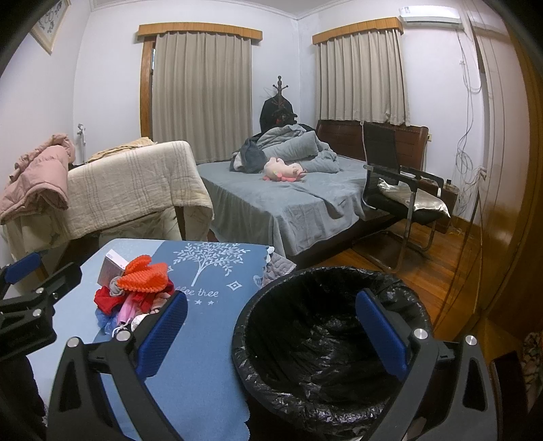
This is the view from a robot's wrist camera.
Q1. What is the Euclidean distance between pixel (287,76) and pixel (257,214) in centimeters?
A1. Approximately 308 centimetres

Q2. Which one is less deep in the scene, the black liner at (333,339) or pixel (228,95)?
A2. The black liner at (333,339)

